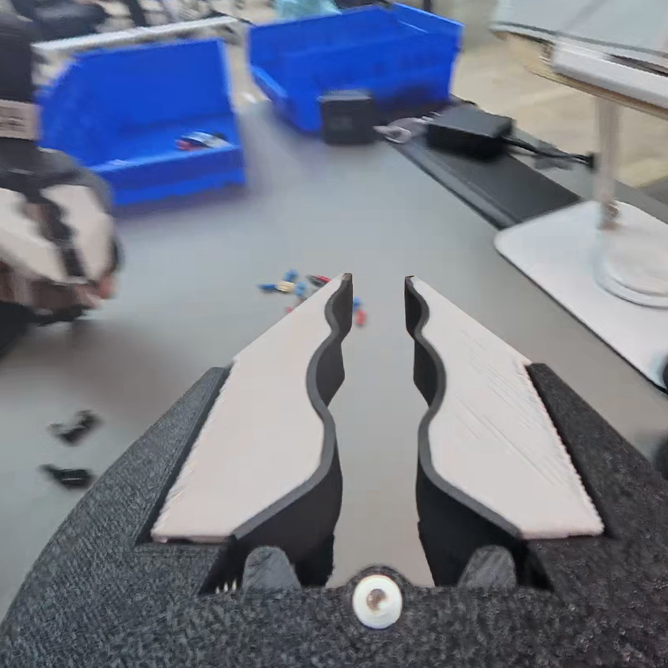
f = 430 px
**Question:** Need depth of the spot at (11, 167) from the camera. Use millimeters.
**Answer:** About 301 millimeters.

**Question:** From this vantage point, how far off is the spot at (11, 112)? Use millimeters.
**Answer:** About 313 millimeters.

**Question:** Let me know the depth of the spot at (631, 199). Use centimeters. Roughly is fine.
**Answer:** About 43 centimeters.

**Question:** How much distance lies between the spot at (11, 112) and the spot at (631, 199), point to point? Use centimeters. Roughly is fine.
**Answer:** About 55 centimeters.

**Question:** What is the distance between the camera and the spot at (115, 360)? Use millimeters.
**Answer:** About 368 millimeters.

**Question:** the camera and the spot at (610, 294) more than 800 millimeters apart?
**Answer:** No.

